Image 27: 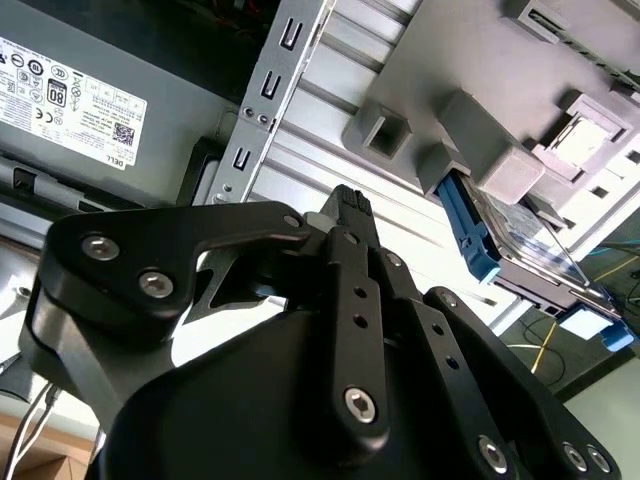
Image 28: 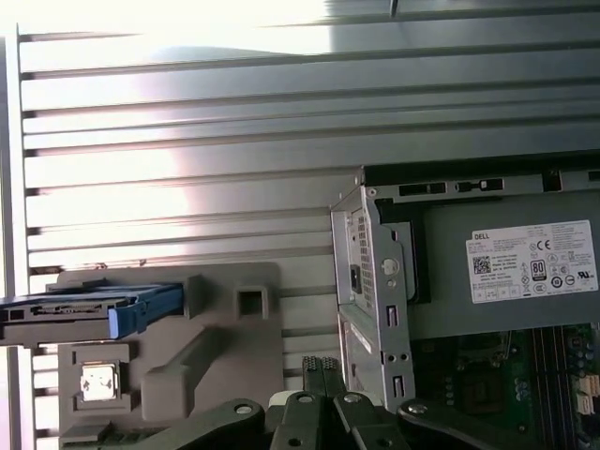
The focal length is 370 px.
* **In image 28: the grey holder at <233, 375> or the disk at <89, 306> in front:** the disk
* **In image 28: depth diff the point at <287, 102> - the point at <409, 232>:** 18 cm
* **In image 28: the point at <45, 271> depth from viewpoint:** 37 cm
